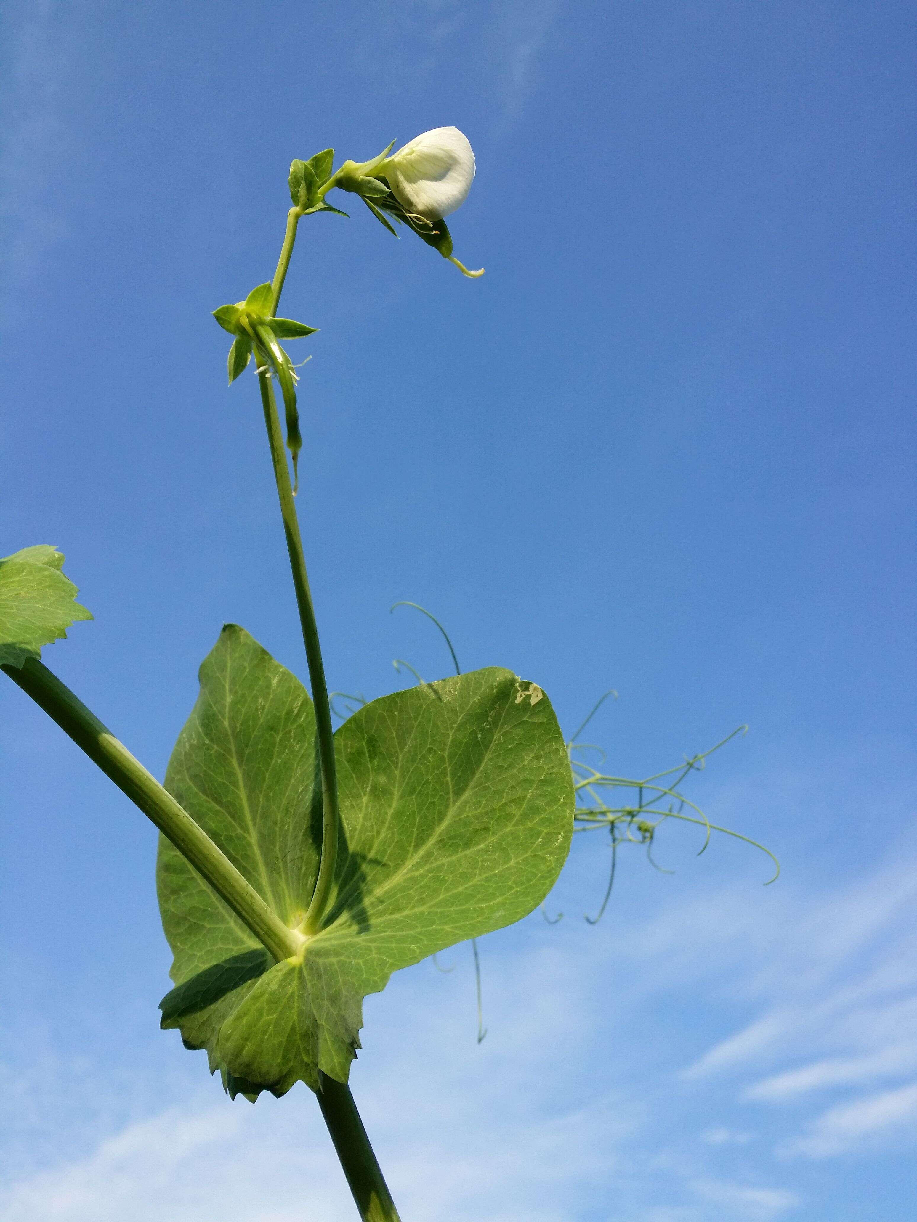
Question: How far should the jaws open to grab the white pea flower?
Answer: 1.6cm

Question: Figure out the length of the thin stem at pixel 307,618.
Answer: 11.7cm

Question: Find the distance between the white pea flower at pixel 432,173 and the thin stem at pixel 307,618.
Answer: 8.0cm

